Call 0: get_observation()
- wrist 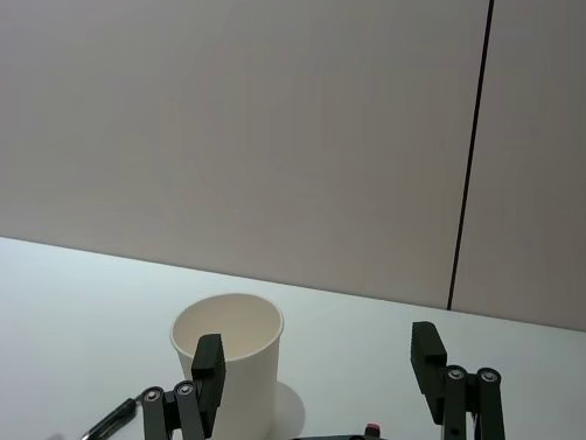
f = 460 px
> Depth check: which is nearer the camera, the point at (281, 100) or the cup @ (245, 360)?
cup @ (245, 360)
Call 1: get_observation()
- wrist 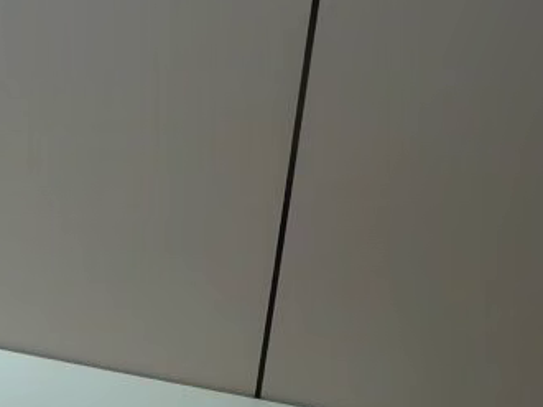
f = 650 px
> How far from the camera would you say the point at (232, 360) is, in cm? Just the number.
47.4
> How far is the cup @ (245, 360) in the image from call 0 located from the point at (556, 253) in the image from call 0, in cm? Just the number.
36.2
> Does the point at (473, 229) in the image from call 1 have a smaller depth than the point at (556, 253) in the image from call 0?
Yes.
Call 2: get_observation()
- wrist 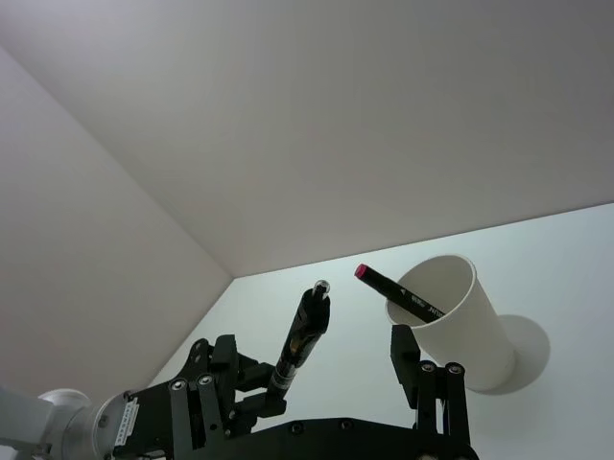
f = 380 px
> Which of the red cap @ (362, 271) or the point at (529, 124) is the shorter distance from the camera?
red cap @ (362, 271)
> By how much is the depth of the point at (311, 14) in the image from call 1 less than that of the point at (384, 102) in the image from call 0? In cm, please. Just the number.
9.8
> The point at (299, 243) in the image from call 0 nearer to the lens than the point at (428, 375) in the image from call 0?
No.
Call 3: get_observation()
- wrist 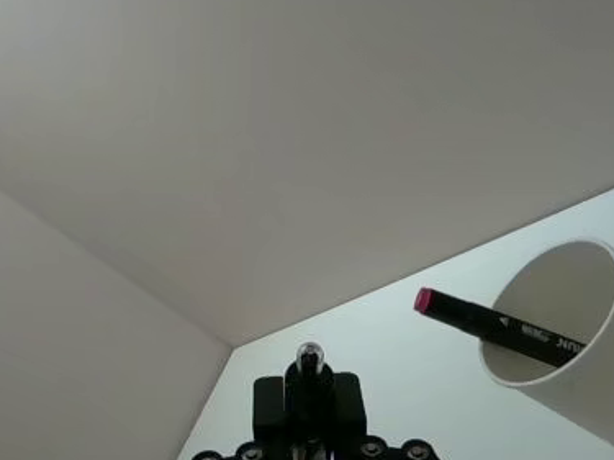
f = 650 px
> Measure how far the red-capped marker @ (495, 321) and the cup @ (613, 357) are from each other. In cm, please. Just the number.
5.9
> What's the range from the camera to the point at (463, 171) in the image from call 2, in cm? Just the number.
48.9
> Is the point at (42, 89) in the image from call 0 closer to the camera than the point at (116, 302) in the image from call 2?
Yes.
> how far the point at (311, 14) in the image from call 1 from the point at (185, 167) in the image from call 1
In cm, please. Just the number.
12.3
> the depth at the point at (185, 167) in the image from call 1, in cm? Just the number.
42.3
